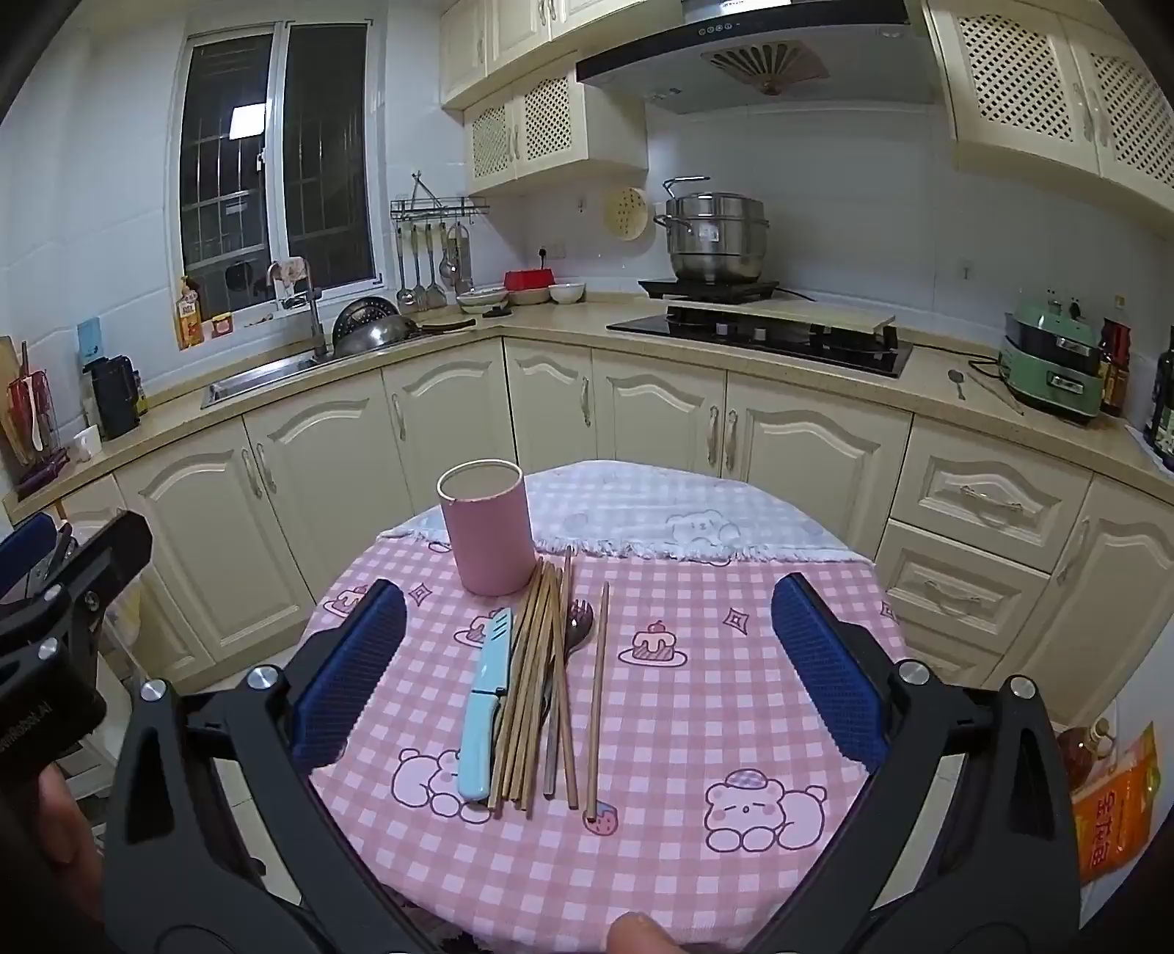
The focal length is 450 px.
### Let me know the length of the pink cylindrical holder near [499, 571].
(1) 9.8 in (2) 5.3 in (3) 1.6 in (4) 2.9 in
(2) 5.3 in

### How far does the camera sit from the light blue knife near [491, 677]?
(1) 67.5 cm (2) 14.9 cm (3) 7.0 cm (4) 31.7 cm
(4) 31.7 cm

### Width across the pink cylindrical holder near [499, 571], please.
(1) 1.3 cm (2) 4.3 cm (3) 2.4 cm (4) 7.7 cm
(4) 7.7 cm

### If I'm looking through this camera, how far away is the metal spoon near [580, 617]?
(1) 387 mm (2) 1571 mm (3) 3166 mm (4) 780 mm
(1) 387 mm

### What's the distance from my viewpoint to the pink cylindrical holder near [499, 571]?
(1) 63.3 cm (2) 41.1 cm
(2) 41.1 cm

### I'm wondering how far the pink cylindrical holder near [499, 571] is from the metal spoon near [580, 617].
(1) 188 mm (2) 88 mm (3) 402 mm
(2) 88 mm

